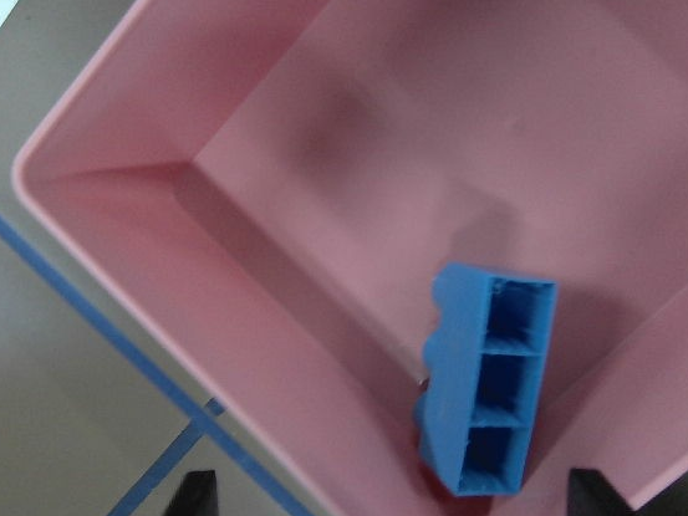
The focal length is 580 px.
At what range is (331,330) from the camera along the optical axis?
0.305 meters

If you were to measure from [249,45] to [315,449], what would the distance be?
182 mm

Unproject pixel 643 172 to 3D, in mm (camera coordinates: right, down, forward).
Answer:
(140, -40, 269)

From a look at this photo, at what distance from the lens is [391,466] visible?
0.844 ft

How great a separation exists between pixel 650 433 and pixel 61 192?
0.240 meters

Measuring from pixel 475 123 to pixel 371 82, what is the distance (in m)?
0.056

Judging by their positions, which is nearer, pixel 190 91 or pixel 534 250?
pixel 190 91

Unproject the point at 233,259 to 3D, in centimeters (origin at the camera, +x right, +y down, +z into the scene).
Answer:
(-6.0, 0.1, 31.3)

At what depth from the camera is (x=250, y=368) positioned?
23.9 centimetres

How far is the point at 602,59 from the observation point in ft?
0.880

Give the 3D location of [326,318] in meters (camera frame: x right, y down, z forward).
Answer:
(-0.009, 0.032, 0.305)

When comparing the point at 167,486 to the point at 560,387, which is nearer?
the point at 560,387

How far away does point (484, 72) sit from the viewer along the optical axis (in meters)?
0.280

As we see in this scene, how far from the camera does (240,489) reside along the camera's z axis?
1.067 ft

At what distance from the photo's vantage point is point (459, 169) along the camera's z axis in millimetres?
286

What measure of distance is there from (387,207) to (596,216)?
10.0 cm

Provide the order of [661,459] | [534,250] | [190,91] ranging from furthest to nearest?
[534,250]
[190,91]
[661,459]

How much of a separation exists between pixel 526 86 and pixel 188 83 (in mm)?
157

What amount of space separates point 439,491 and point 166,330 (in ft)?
0.488

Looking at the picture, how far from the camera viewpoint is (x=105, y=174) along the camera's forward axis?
0.847ft

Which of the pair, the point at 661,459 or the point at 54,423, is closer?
the point at 661,459

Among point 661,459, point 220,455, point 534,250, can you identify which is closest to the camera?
point 661,459

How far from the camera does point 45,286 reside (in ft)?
1.117
